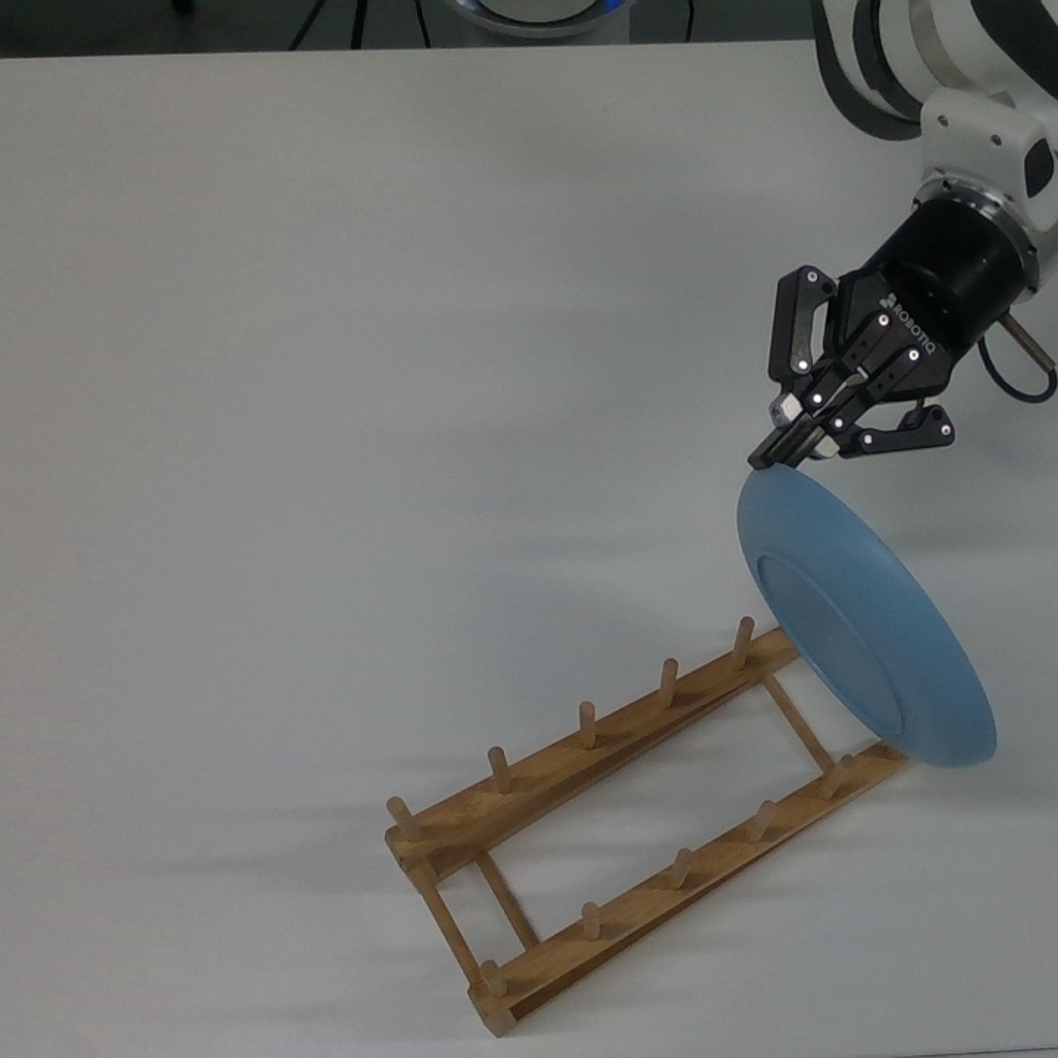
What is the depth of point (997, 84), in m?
0.719
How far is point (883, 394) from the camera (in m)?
0.694
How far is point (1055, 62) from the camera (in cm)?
69.5
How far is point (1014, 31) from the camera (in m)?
0.689
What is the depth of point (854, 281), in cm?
70.0
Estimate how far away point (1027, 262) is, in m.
0.719
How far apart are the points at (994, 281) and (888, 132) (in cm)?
16.9
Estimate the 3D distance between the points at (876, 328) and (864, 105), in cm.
18.4
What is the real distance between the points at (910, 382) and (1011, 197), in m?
0.109
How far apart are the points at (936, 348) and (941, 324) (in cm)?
1.4
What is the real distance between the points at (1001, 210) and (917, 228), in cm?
4.5
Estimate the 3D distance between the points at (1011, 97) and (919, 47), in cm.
5.9
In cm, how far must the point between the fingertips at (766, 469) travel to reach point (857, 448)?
5.1
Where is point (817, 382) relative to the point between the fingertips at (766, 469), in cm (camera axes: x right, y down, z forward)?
2.7, -4.6, -0.1
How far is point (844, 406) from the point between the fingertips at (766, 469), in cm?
5.3
